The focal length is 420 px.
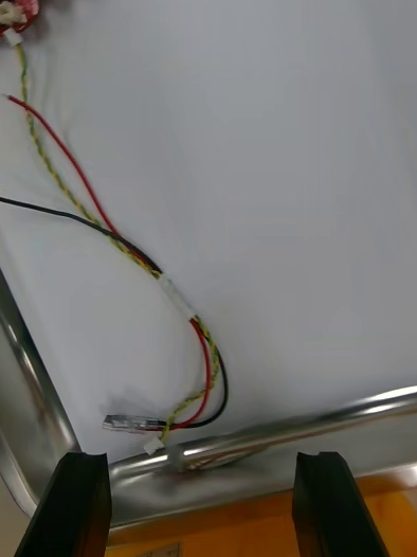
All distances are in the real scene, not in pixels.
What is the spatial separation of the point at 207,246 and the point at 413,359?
0.344ft

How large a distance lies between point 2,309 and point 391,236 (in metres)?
0.180

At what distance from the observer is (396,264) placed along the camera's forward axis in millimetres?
178

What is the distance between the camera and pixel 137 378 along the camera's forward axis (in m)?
0.207

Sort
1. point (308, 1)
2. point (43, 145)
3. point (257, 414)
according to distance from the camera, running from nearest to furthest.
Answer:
point (308, 1)
point (43, 145)
point (257, 414)

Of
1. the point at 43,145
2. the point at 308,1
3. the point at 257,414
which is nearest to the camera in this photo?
the point at 308,1

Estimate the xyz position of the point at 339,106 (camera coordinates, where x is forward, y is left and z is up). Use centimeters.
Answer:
(16.4, -5.2, 6.9)

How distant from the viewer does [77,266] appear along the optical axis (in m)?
0.194

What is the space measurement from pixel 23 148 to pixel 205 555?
21.0 centimetres

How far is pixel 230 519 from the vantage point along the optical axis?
189 millimetres

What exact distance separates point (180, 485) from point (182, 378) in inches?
2.00

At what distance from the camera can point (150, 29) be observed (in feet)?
0.533

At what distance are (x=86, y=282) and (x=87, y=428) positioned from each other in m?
0.079

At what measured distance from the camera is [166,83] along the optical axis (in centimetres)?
16.8

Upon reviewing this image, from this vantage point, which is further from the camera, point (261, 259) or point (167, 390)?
point (167, 390)

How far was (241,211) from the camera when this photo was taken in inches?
7.06

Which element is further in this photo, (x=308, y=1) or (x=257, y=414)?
(x=257, y=414)

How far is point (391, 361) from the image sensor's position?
190 mm

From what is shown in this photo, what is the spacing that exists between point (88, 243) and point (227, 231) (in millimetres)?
64

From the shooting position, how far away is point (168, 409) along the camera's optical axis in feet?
0.688

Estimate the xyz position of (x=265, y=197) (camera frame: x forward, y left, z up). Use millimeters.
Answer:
(177, -24, 34)

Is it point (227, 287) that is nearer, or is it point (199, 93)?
point (199, 93)

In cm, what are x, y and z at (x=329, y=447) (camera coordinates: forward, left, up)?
(19.1, -5.4, -7.6)
